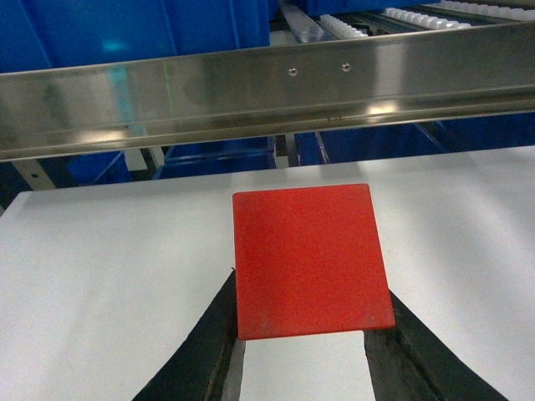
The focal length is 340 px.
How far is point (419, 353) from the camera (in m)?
0.067
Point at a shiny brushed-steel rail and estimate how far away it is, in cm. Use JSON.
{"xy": [252, 93], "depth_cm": 37.4}
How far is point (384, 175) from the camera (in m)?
0.480
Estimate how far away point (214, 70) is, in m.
0.353
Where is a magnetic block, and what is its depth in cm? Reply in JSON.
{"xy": [311, 261], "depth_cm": 7.4}
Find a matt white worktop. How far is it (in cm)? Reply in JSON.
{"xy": [109, 276], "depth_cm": 38.7}
